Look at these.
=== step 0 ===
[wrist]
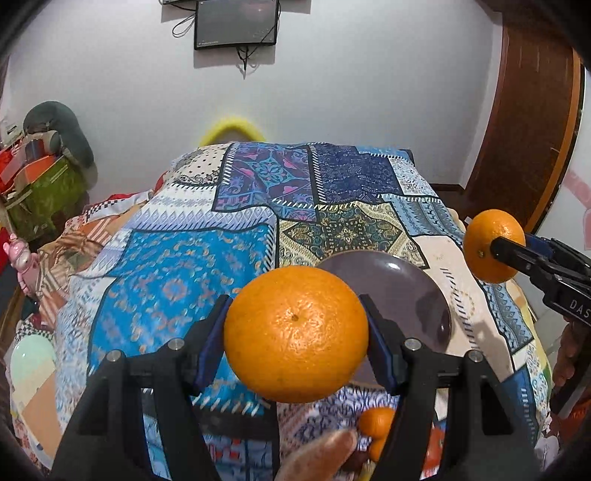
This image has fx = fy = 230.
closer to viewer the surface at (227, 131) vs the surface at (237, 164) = the surface at (237, 164)
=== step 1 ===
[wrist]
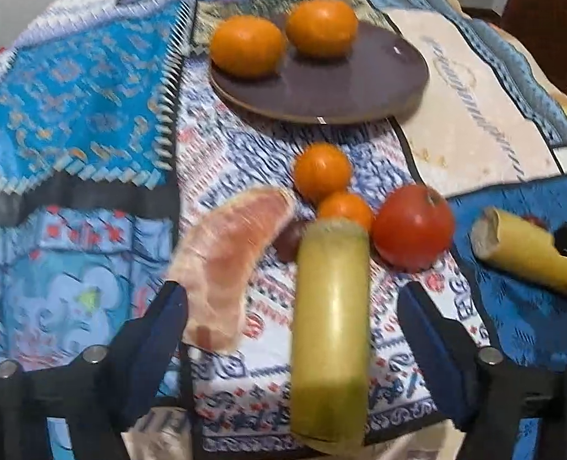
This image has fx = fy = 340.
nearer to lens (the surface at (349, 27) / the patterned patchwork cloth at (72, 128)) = the patterned patchwork cloth at (72, 128)
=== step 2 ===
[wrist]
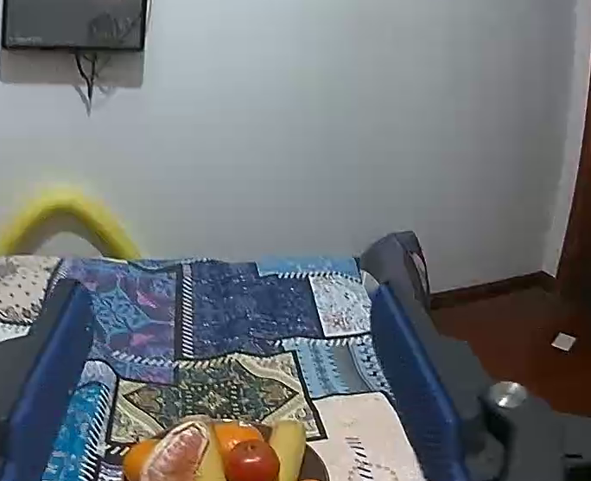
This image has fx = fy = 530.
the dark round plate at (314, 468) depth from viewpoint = 19.8 inches
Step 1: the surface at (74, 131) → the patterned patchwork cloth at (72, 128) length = 0.3 inches
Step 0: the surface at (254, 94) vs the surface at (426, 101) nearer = the surface at (254, 94)
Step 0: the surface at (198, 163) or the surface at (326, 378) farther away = the surface at (198, 163)
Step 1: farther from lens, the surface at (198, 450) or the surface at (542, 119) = the surface at (542, 119)
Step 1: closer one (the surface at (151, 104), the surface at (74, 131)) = the surface at (74, 131)
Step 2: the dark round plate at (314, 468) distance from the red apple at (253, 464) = 3.8 inches
